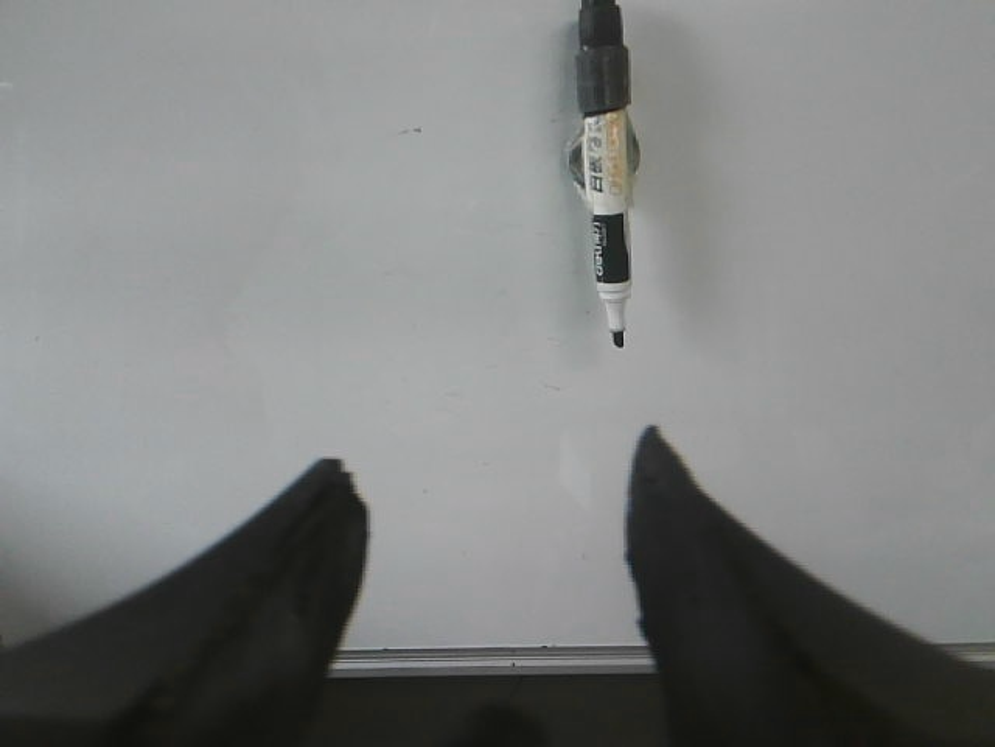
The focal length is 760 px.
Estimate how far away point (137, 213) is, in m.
0.324
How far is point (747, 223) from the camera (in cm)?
32.8
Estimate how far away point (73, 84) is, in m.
0.305
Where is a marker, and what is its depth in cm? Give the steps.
Position in the image: (607, 151)
Opposite edges: (574, 173), (633, 173)
Size in pixels = 633 − 574 = 59 px
Physical size ≈ 2.4 cm
Distance = focal length × physical size ÷ size in pixels = 760 × 2.4 ÷ 59 = 30.9 cm
